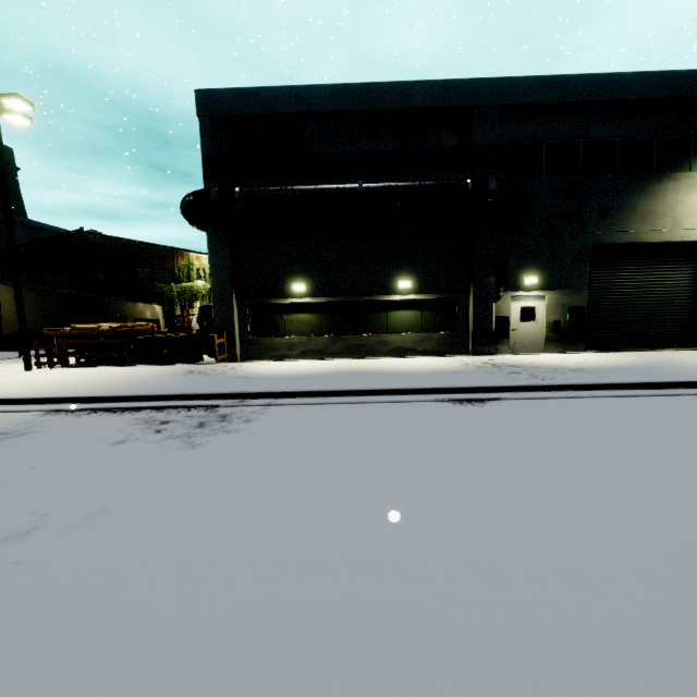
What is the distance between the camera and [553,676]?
2.14 meters

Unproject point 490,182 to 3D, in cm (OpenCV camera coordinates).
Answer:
(536, -627, 1315)

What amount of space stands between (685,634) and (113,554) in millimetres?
4657

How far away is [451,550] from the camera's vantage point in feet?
10.7

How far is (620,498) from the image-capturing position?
13.3 ft

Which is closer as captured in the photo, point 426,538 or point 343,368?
point 426,538

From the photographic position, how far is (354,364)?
1291cm

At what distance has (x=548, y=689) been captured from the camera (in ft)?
6.79

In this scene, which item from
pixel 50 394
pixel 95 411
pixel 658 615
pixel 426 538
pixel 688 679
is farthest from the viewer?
pixel 50 394

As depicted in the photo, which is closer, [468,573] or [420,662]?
[420,662]

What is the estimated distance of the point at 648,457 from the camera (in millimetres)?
5086

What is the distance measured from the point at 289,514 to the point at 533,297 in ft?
47.6

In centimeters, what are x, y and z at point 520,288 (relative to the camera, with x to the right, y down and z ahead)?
(729, -257, 1481)

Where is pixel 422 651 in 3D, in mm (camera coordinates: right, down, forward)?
(490, 2021, 2322)

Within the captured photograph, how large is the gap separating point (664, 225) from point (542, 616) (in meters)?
18.1

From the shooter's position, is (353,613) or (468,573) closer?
(353,613)

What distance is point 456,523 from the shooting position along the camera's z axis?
12.0 feet

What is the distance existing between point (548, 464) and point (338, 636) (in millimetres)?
3883

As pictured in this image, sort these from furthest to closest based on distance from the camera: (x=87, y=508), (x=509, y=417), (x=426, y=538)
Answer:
(x=509, y=417) > (x=87, y=508) > (x=426, y=538)

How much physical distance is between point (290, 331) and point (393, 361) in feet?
15.8

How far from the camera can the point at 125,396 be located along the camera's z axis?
895 centimetres

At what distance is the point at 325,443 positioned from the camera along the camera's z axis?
5.99 m

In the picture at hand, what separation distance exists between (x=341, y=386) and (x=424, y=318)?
7325mm
